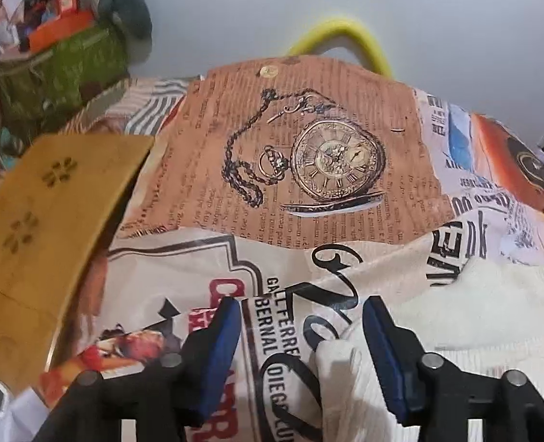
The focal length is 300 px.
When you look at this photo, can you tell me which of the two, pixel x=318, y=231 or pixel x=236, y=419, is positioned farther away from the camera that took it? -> Pixel x=318, y=231 is deeper.
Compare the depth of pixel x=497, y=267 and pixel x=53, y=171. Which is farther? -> Pixel x=53, y=171, I'd say.
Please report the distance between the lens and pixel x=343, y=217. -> I'd say 0.355 metres.
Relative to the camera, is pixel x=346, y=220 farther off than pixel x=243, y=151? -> no
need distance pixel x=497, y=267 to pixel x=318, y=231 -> About 0.215 metres apart.
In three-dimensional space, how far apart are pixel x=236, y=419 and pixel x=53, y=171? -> approx 0.515 metres
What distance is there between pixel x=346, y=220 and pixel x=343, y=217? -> It comes to 0.007 metres.
